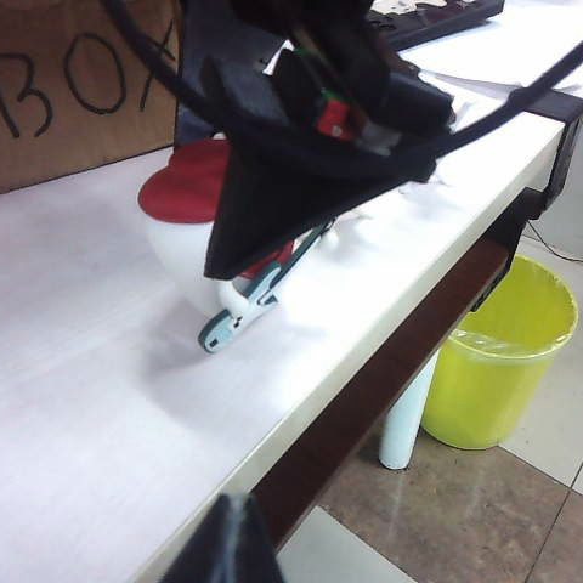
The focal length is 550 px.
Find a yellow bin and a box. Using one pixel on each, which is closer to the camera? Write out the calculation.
Yellow bin: at (494, 351), depth ≈ 86.6 cm
Box: at (27, 98), depth ≈ 31.4 cm
Depths: 31.4 < 86.6
Answer: box
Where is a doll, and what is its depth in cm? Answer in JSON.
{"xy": [177, 236], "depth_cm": 21.1}
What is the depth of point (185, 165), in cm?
22.2
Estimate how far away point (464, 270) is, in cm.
38.4
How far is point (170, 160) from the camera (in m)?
0.230
